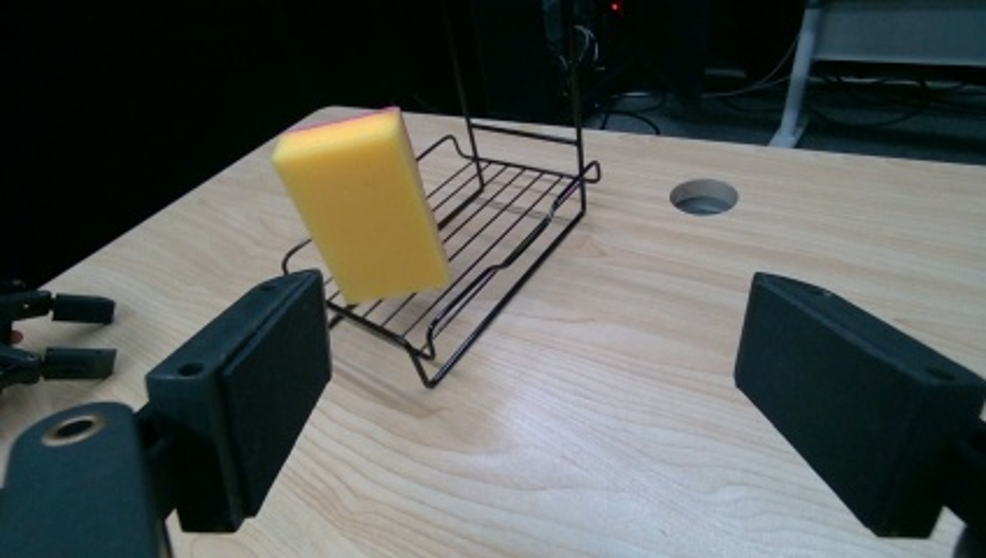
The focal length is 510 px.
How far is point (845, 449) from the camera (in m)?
0.072
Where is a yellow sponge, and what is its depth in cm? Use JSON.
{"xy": [343, 161], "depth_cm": 26.2}
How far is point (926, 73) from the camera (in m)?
1.615
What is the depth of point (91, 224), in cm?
78.6
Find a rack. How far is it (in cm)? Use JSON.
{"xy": [508, 203], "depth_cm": 44.3}
